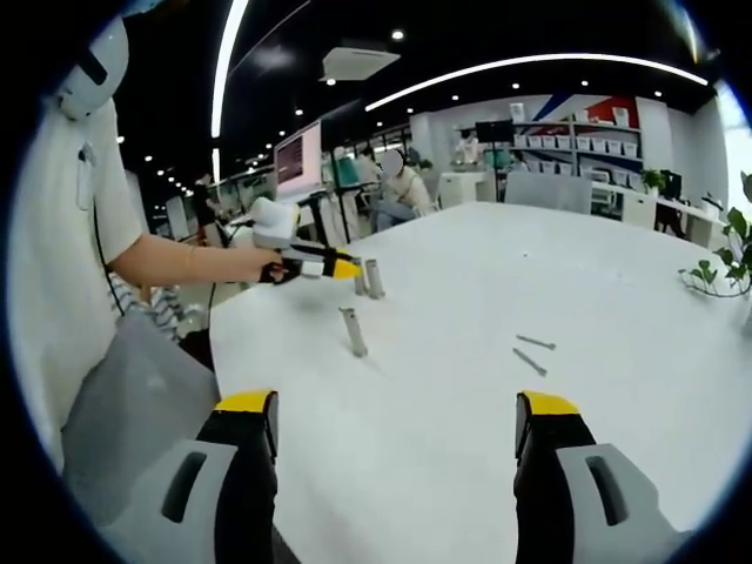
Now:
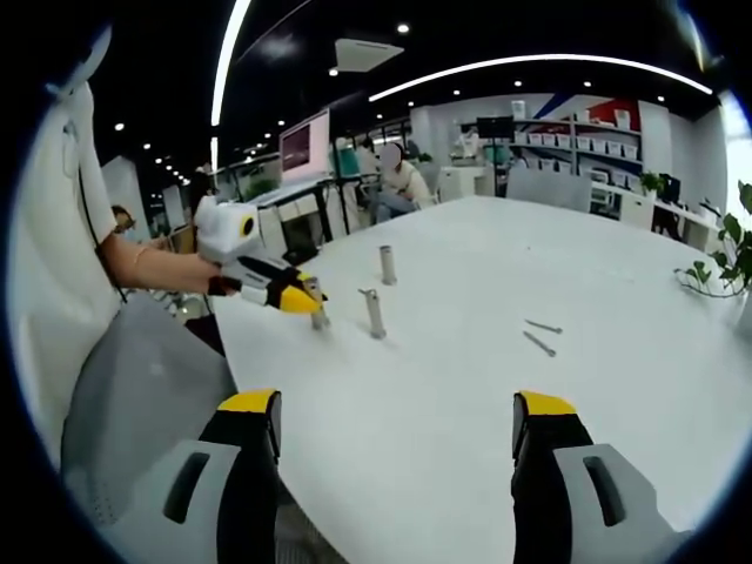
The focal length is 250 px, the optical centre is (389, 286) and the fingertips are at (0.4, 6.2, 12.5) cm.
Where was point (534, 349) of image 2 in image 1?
[525, 368]
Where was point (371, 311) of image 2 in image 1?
[351, 330]
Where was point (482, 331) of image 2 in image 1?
[470, 348]
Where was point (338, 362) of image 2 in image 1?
[326, 379]
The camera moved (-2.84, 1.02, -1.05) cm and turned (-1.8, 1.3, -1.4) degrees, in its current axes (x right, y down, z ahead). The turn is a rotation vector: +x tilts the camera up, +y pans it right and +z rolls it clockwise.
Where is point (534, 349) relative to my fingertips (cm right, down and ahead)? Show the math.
Same point in image 1: (525, 368)
Lens distortion: too large to triangulate
Depth by eye ≈ 24.4 cm
Right of the camera ≈ 16.5 cm
Down from the camera ≈ 7.3 cm
From the fingertips = (right, down, depth) - fingertips = (16.5, 7.3, 24.4) - (0.4, 6.2, 12.5) = (16.1, 1.1, 11.9) cm
Would the fingertips close on that exact spot? no
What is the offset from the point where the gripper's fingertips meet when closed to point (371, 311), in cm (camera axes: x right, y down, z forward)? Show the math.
Same point in image 1: (351, 330)
Lens distortion: small
Corrected for the turn = (351, 330) rotated by (1.8, -1.3, 1.4) degrees = (344, 321)
Parallax in x = 344 - 371 = -27 px
Pixels from centre = 344 - 389 = -45 px
Depth = (focal length × move right - pixels from centre × move ahead) / parallax = (250 × (-2.84) - (-45) × (-1.05)) / (-27) = (-710 - 47.25) / (-27) = -757.25 / (-27) = 28.0 cm
Right of the camera = (x - centre x) × depth / focal length = (371 - 389) × 28.0 / 250 = -2.0 cm
Down from the camera = (y - centre y) × depth / focal length = (311 - 286) × 28.0 / 250 = 2.8 cm
From the fingertips = (right, down, depth) - fingertips = (-2.0, 2.8, 28.0) - (0.4, 6.2, 12.5) = (-2.4, -3.4, 15.5) cm
Would the fingertips close on that exact spot? no
